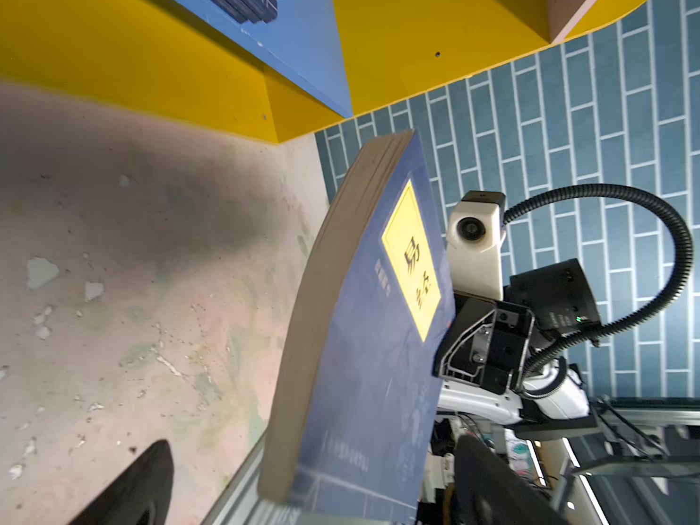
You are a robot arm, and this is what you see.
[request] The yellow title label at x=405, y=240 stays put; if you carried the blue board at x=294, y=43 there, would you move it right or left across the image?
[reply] Right
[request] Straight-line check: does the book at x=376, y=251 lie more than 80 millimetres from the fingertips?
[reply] No
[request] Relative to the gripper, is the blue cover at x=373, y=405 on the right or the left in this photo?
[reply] Right
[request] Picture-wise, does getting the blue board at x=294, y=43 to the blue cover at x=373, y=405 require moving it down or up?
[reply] Down
